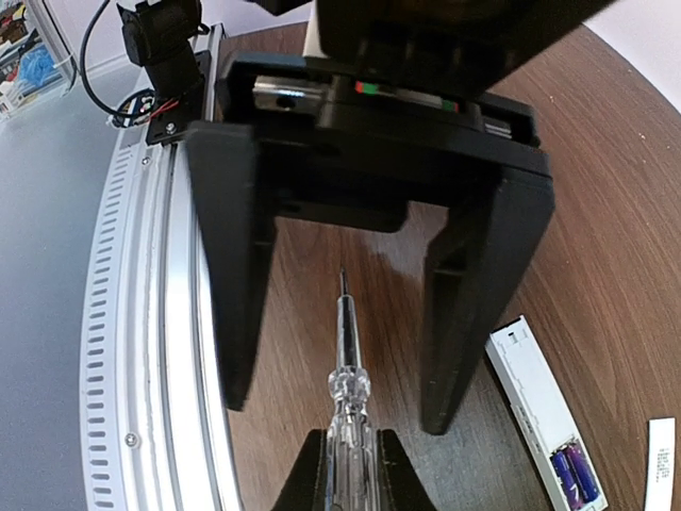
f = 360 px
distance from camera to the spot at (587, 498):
155 mm
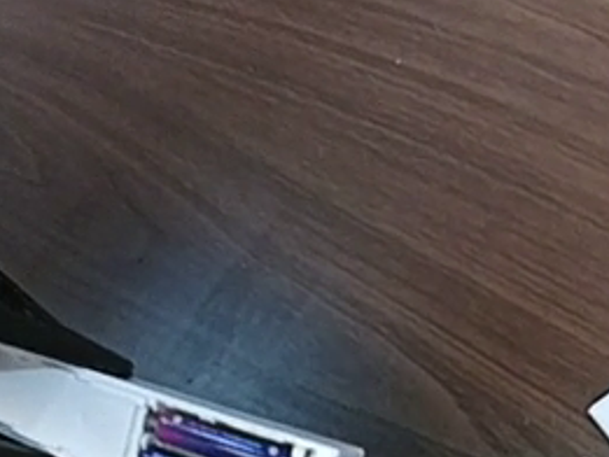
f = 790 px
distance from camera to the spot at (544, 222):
305 mm
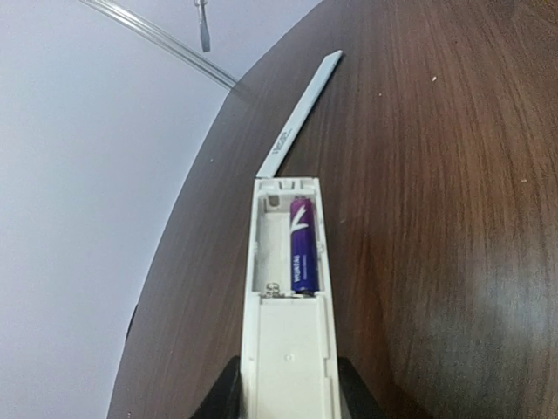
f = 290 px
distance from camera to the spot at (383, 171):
145 mm
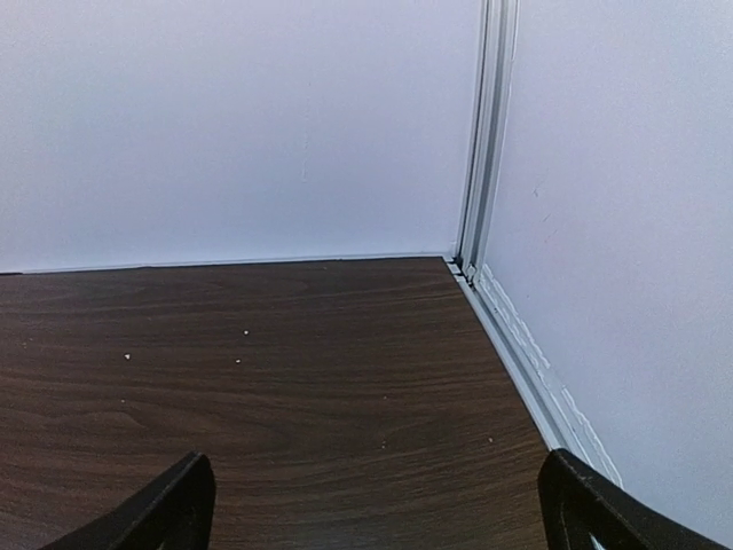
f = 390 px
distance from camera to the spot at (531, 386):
293 mm
